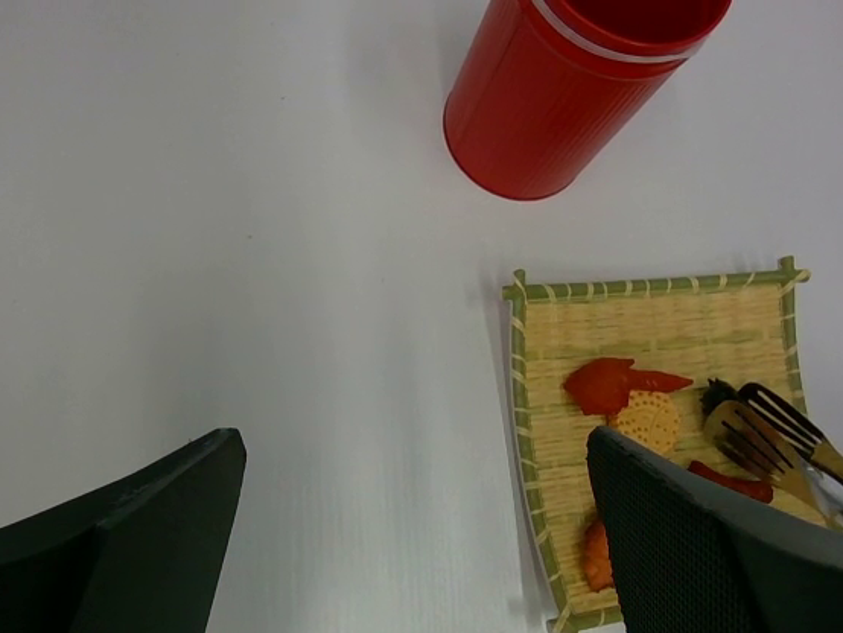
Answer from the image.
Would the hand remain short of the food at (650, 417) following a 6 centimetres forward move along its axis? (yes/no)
Yes

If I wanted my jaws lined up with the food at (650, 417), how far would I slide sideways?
Probably 15 centimetres to the right.

